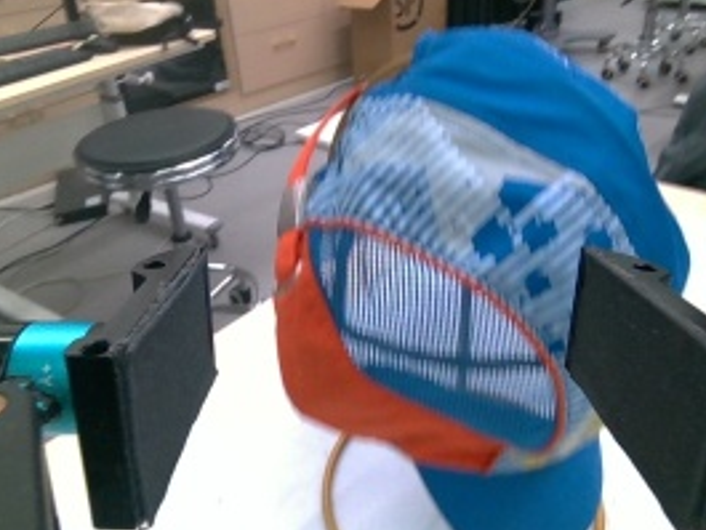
Is the spot at x=273, y=105 nearer than 1 meter to the camera or not?
nope
Tell me the distance from the viewpoint to the spot at x=275, y=161. Use a full sentence.
The spot at x=275, y=161 sits 2.35 meters from the camera.
Say how far the spot at x=611, y=43 is from the spot at x=241, y=448. Use a full sentence.
The spot at x=611, y=43 and the spot at x=241, y=448 are 3.50 meters apart.
Compute the depth of the spot at x=611, y=43 in camera coordinates. Use a full sentence.
The z-distance from the camera to the spot at x=611, y=43 is 3.23 meters.
Tell me the distance from the viewpoint to the spot at x=241, y=448. Use a full sentence.
The estimated depth of the spot at x=241, y=448 from the camera is 0.38 meters.
